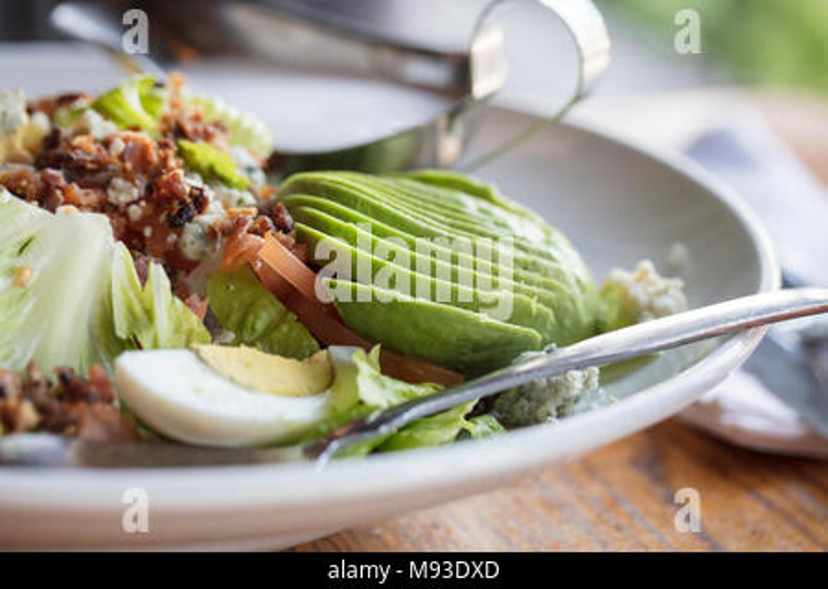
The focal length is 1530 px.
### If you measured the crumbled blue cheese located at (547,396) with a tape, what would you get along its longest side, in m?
about 0.028 m

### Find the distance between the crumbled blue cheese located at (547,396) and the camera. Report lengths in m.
about 0.387 m

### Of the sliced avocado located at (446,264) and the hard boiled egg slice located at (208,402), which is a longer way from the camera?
the sliced avocado

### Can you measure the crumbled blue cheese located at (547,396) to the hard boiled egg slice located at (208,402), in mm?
about 88 mm

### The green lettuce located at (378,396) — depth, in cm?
about 36.6 cm

